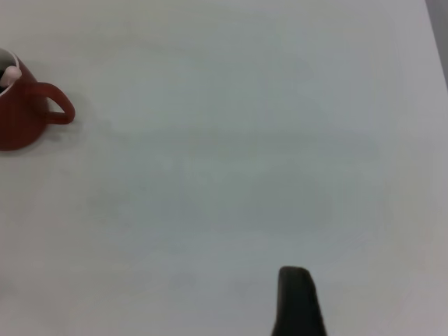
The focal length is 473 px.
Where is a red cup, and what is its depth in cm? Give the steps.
Pixel: (4, 110)
Opposite edges: (21, 61), (21, 148)
Apparent span = 148 - 61 = 87 px
Actual span ~ 10.1 cm
Distance from the camera = focal length * actual span / apparent span = 473 * 10.1 / 87 = 54.9 cm
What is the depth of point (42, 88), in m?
0.52
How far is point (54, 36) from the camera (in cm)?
63.5
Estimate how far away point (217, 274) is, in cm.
47.7
